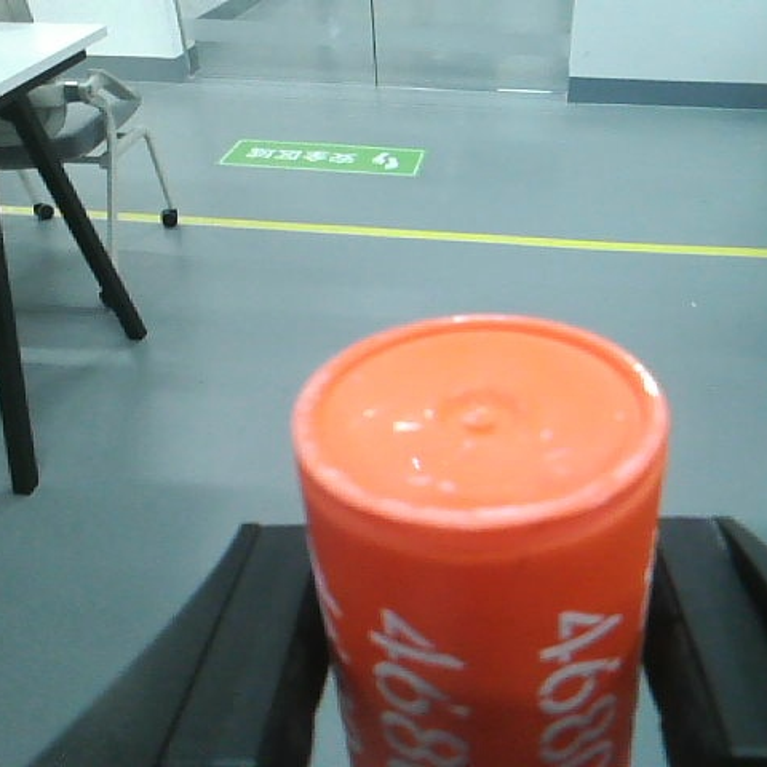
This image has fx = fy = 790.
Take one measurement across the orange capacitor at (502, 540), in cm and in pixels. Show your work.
Physical span ~ 3.8 cm
Endpoints: (309, 540), (655, 540)
Apparent span = 655 - 309 = 346 px
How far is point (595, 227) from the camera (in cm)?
260.6
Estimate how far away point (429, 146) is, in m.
3.211
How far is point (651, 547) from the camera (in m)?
0.087
